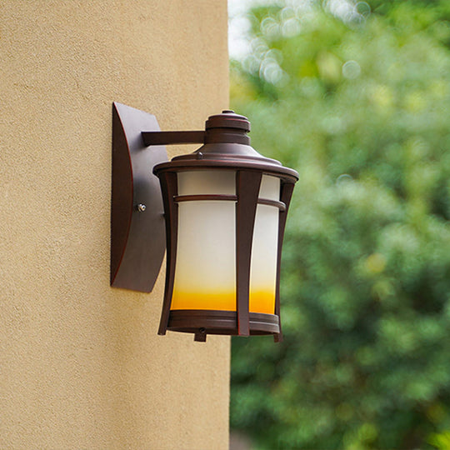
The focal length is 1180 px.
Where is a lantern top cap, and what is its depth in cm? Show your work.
Location: (227, 121)
Endpoints: (206, 121), (249, 122)
Apparent size = √((249 − 206)² + (122 − 121)²) = 43 px
True size ≈ 5.5 cm
Distance = focal length × true size / apparent size = 1180 × 5.5 / 43 = 150.9 cm
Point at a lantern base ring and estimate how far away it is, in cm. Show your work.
Location: (220, 322)
Endpoints: (168, 321), (278, 324)
Apparent size = √((278 − 168)² + (324 − 321)²) = 110 px
True size ≈ 13.3 cm
Distance = focal length × true size / apparent size = 1180 × 13.3 / 110 = 142.7 cm
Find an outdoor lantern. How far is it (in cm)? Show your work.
Location: (199, 223)
Endpoints: (151, 115), (247, 335)
Apparent size = √((247 − 151)² + (335 − 115)²) = 240 px
True size ≈ 29.6 cm
Distance = focal length × true size / apparent size = 1180 × 29.6 / 240 = 145.5 cm
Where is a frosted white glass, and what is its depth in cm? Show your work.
Location: (219, 244)
Endpoints: (219, 171), (226, 309)
Apparent size = √((226 − 219)² + (309 − 171)²) = 138 px
True size ≈ 16.9 cm
Distance = focal length × true size / apparent size = 1180 × 16.9 / 138 = 144.5 cm
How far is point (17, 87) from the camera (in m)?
1.388
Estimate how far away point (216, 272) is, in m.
1.427
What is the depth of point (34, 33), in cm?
142.0
